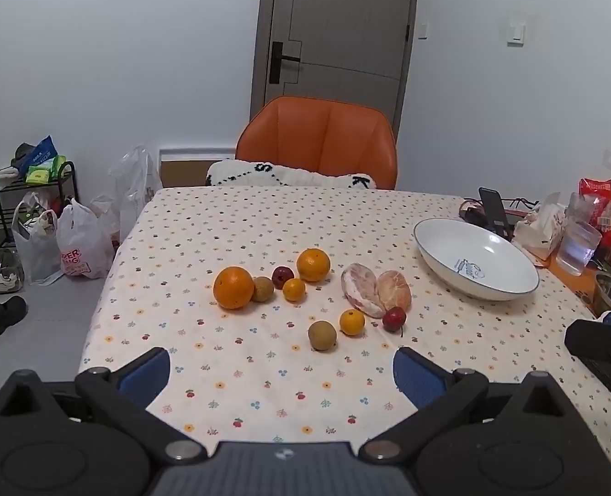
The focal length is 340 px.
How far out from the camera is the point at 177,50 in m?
1.442

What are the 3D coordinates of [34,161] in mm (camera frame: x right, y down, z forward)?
(-1425, -493, 1345)

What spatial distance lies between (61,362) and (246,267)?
1120 mm

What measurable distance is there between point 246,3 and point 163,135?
0.844m

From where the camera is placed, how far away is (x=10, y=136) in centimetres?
132.7

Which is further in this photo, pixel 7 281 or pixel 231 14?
pixel 231 14

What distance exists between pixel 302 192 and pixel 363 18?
1.516 m

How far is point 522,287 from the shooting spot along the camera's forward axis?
1.359 ft

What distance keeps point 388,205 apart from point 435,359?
0.407m

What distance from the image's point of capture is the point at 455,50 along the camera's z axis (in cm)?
134.4

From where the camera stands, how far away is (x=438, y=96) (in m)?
1.536

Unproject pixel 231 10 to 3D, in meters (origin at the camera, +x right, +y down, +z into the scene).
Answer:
(-0.352, -1.233, 1.406)

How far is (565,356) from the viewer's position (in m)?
0.322

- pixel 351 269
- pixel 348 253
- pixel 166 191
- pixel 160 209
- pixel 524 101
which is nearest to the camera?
pixel 351 269

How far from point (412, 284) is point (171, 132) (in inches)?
64.77

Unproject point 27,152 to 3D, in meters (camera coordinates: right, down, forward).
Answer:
(-1.483, -0.554, 1.327)

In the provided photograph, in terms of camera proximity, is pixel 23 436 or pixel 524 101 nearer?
pixel 23 436

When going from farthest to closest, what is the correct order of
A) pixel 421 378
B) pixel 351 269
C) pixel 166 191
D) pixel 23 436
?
1. pixel 166 191
2. pixel 351 269
3. pixel 421 378
4. pixel 23 436

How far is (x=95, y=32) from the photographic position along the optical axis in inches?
48.93

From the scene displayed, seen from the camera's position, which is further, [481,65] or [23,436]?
[481,65]

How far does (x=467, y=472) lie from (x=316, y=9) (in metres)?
1.955

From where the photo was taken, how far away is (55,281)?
54.09 inches

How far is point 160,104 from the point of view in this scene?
156.1cm
